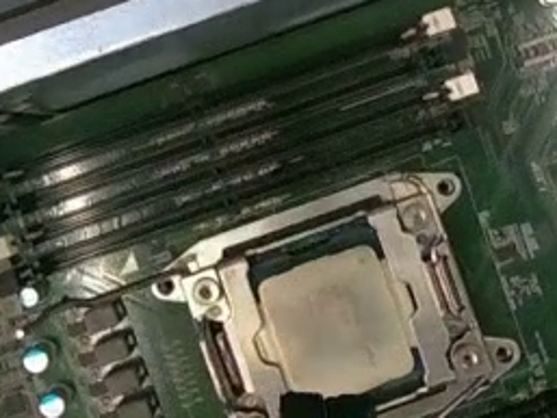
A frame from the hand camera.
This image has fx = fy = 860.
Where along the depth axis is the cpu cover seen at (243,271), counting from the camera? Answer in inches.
roughly 10.6 inches
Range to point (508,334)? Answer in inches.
roughly 11.0 inches
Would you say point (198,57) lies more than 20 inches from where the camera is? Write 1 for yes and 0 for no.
0
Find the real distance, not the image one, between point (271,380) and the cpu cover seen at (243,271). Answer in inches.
roughly 1.4 inches
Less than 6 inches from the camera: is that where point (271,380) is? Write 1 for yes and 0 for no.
0
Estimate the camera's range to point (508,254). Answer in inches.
roughly 10.8 inches
